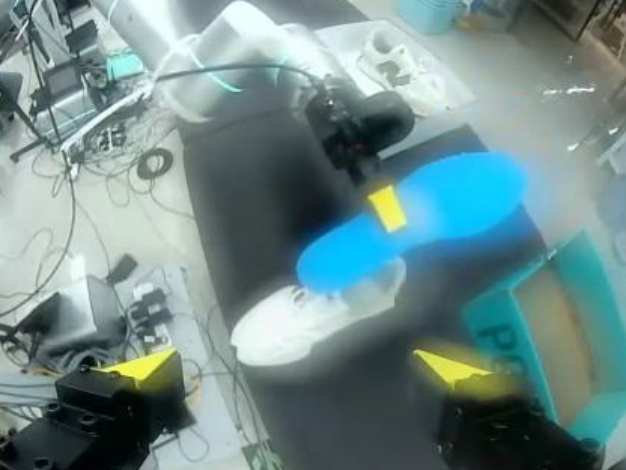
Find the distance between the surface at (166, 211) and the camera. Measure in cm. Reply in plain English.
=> Looking through the camera, the surface at (166, 211) is about 140.9 cm away.
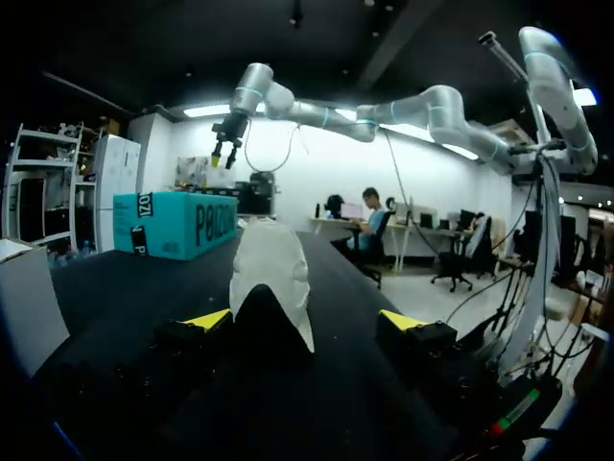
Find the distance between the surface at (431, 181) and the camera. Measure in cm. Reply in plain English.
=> Looking through the camera, the surface at (431, 181) is about 346.2 cm away.
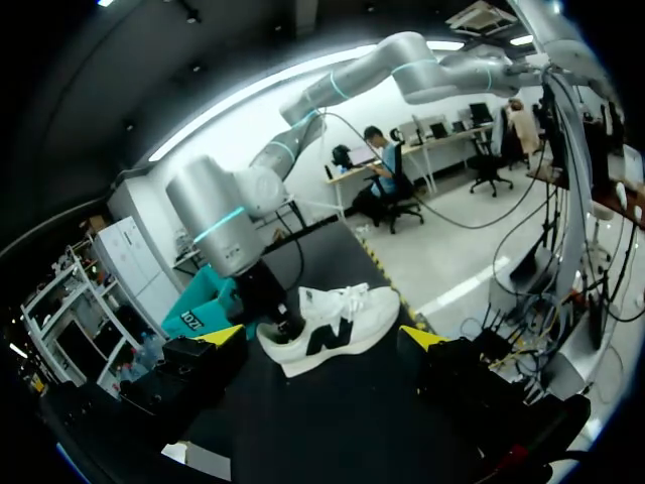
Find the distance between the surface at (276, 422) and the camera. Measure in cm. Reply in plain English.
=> Looking through the camera, the surface at (276, 422) is about 28.2 cm away.
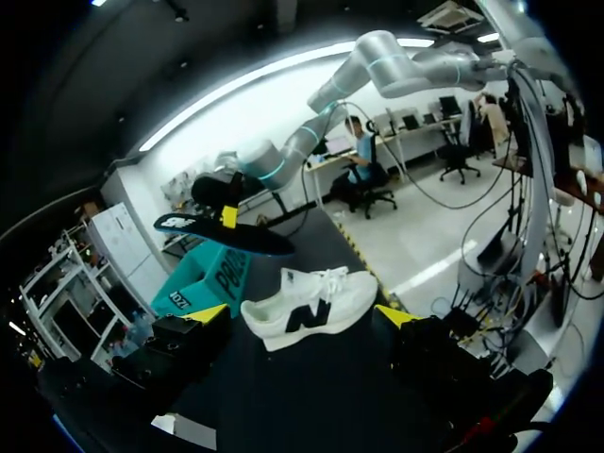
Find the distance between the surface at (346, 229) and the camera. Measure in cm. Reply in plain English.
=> Looking through the camera, the surface at (346, 229) is about 234.8 cm away.
